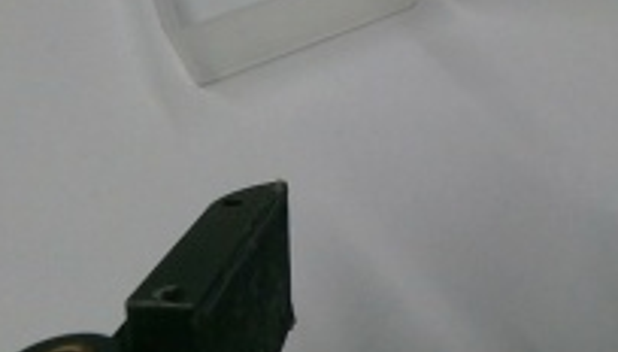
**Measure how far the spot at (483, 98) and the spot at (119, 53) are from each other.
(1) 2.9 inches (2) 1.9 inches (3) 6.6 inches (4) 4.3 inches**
(4)

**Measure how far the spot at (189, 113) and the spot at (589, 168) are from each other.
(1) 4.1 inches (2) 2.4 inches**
(1)

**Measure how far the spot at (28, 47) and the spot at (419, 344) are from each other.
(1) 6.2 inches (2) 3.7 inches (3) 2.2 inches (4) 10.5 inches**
(1)

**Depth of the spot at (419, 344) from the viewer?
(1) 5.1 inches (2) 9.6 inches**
(1)

